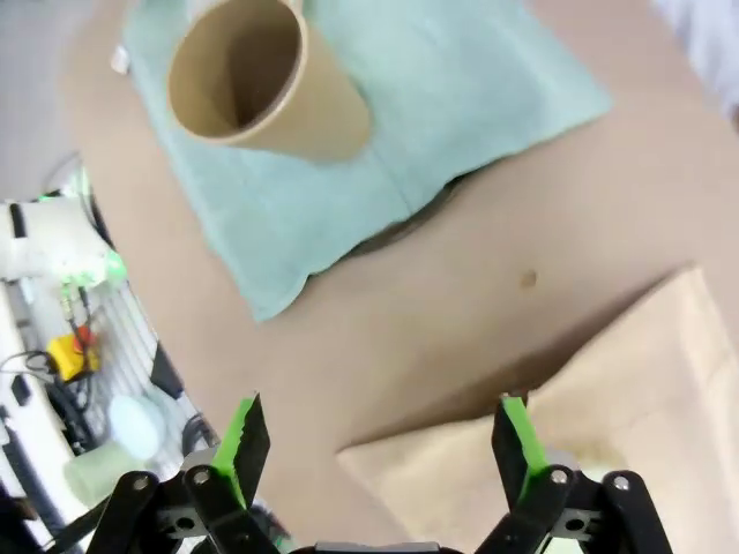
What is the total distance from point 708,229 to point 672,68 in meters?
0.14

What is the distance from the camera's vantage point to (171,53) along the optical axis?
36.0 cm

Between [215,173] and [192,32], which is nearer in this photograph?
[192,32]

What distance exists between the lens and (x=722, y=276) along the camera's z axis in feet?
0.88

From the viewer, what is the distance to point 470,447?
12.88 inches

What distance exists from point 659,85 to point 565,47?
0.09 metres

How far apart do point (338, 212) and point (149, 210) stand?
222 mm

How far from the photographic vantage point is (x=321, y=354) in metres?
0.37

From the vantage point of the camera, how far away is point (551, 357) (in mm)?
319

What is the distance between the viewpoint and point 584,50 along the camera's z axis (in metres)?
0.27

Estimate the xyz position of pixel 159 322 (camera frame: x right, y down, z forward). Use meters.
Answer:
(-0.235, 0.039, 0.416)

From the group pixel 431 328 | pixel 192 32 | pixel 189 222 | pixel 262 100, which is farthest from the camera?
pixel 189 222

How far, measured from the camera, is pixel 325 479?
39.2cm

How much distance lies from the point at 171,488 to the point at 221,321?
0.32 m

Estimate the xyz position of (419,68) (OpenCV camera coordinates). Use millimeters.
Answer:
(35, -174, 301)

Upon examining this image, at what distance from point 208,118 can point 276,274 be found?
0.16 m

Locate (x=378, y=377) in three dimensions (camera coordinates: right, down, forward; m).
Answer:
(0.003, 0.079, 0.360)

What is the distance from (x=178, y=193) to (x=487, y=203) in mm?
298

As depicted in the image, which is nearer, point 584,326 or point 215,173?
point 584,326

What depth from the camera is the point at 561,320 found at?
0.31 metres

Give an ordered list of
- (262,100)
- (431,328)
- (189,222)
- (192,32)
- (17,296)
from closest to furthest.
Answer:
(192,32) < (262,100) < (431,328) < (189,222) < (17,296)

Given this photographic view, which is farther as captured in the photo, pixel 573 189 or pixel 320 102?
pixel 573 189

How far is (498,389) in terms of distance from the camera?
13.15 inches
